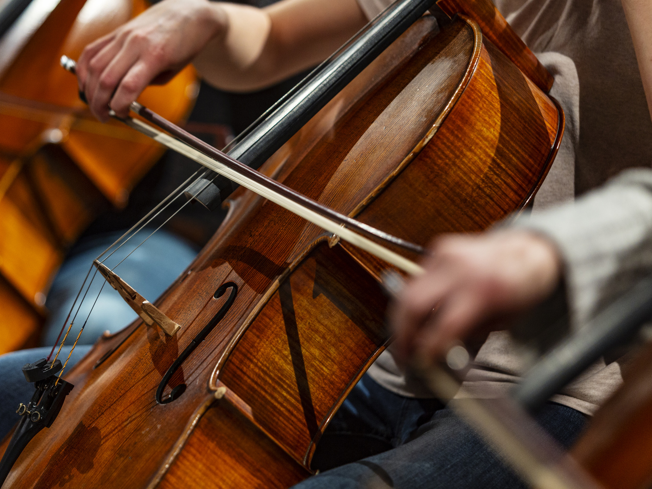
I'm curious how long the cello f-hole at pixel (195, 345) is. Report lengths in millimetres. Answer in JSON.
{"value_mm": 130}
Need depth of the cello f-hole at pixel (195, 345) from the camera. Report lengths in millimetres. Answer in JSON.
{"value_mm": 622}
